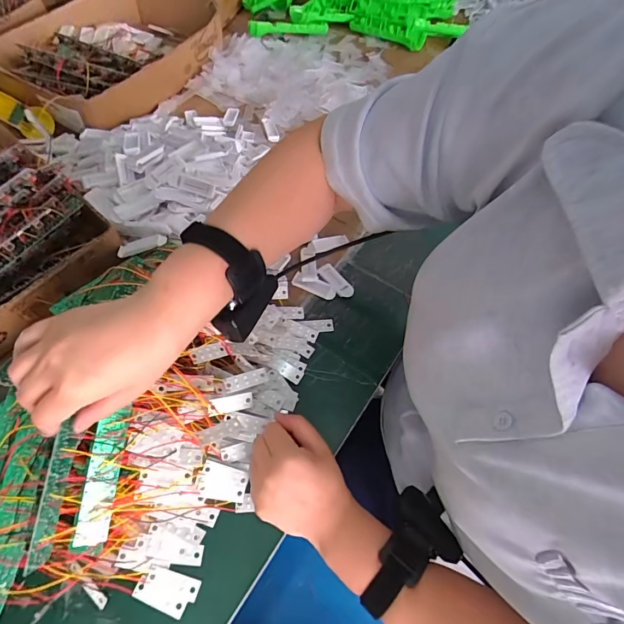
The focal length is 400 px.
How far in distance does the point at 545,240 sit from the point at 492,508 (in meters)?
0.17

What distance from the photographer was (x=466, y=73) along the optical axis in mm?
237

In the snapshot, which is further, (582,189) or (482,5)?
(482,5)

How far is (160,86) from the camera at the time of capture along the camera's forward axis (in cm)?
71.4

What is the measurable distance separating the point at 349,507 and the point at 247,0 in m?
1.03

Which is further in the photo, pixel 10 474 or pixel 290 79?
pixel 290 79

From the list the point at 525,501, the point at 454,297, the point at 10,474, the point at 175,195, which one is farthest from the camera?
the point at 175,195

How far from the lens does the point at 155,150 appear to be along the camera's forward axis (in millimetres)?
525

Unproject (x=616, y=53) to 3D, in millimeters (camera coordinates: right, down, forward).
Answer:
(139, -118, 181)

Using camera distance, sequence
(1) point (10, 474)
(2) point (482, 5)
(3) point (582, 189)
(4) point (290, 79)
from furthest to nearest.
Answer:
(2) point (482, 5) > (4) point (290, 79) > (1) point (10, 474) > (3) point (582, 189)

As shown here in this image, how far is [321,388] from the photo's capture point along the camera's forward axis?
454 mm

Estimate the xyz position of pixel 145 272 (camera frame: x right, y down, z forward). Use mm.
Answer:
(-168, -40, 399)

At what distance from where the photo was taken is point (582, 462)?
0.21m

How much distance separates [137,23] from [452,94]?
0.91 meters

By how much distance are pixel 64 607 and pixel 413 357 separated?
370 millimetres

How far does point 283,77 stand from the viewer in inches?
29.35

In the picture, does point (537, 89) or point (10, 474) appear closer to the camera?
point (537, 89)

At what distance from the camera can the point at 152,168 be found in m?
0.51

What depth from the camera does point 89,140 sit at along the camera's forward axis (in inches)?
23.06

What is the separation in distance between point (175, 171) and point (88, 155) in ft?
0.54

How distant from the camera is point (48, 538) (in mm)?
309

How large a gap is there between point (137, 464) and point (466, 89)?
38.1cm

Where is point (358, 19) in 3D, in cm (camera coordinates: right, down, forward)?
(10.1, -63.0, 85.1)
